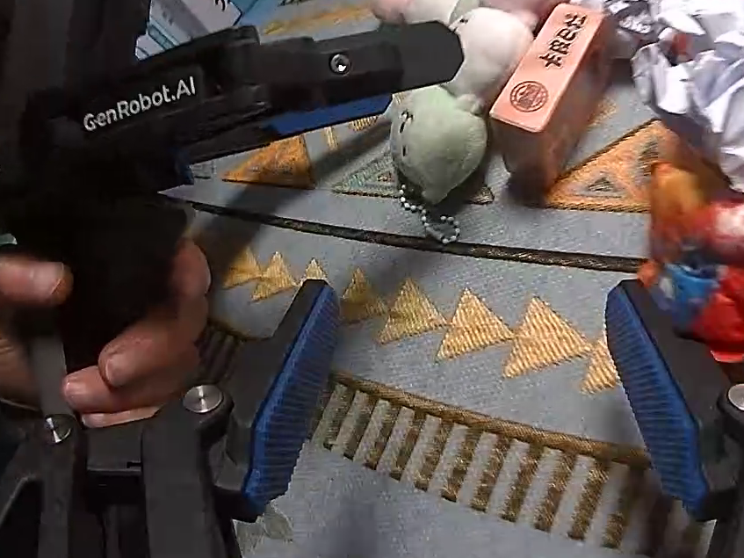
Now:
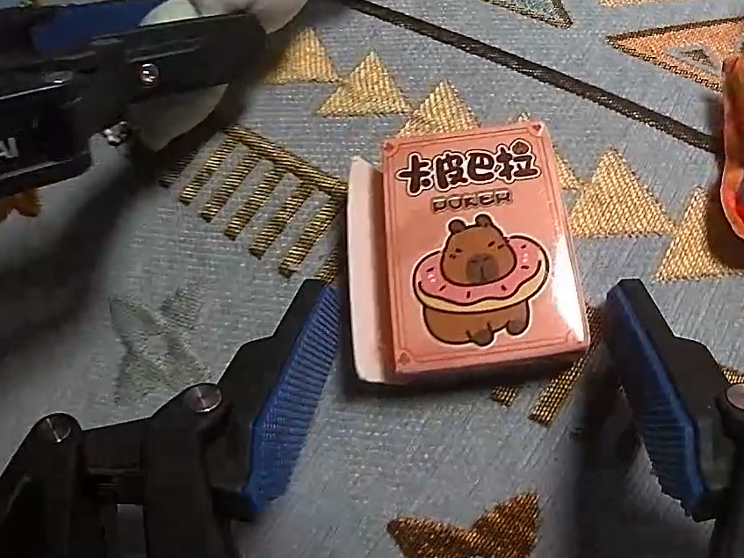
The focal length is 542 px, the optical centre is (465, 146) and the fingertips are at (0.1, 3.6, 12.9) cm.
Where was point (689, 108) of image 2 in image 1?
[598, 238]
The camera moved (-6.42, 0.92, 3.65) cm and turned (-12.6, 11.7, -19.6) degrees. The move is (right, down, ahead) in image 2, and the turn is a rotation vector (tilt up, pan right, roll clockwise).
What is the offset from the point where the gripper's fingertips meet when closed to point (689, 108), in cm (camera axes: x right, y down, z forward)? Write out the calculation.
Match in image 1: (598, 238)
Lens distortion: small
With the camera's turn undone = (598, 238) rotated by (12.6, -11.7, 19.6) degrees = (468, 138)
Disparity in x = 468 − 689 = -221 px
Pixels from centre = 468 − 465 = 3 px
Depth = (focal length × move right − pixels from centre × move ahead) / disparity = (542 × (-6.42) − 3 × 3.65) / (-221) = (-3479.64 − 10.95) / (-221) = -3490.59 / (-221) = 15.8 cm
Right of the camera ≈ 6.9 cm
Down from the camera ≈ -1.2 cm
From the fingertips = (right, down, depth) − fingertips = (6.9, -1.2, 15.8) − (0.1, 3.6, 12.9) = (6.8, -4.8, 2.9) cm
Between the fingers? no
